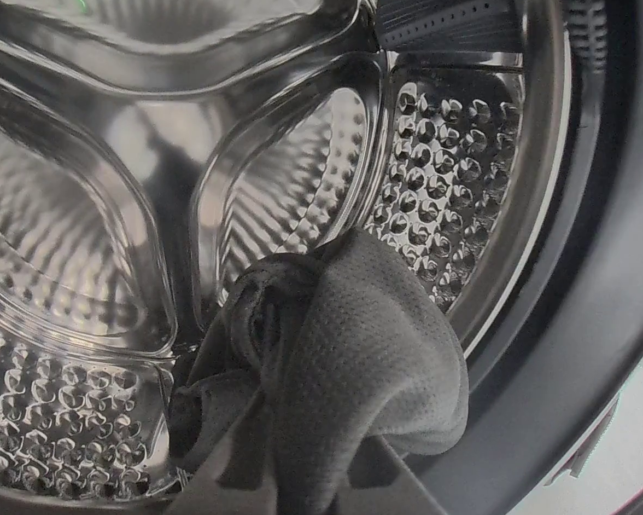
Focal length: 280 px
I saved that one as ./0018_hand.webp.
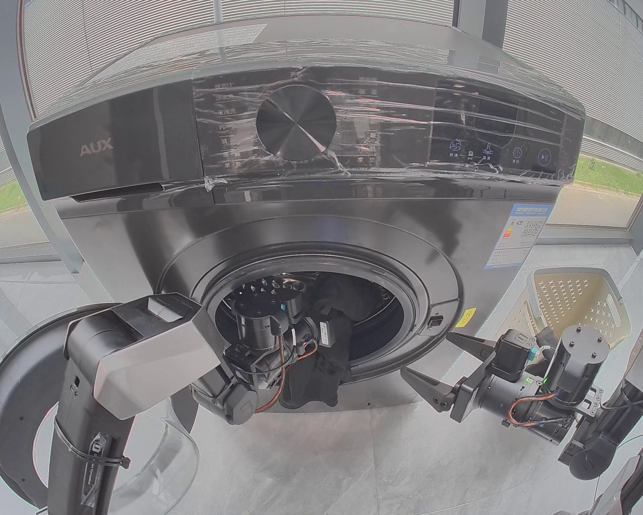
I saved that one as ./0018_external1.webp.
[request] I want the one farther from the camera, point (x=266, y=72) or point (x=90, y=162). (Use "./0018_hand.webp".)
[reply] Point (x=266, y=72)
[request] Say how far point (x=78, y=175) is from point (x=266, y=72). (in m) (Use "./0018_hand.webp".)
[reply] 0.177 meters
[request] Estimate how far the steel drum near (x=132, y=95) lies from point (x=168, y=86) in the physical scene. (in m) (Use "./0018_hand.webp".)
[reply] 0.028 meters
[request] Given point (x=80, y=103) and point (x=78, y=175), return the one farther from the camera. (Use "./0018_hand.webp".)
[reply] Point (x=78, y=175)
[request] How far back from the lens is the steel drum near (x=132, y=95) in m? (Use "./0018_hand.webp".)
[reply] 0.160 meters
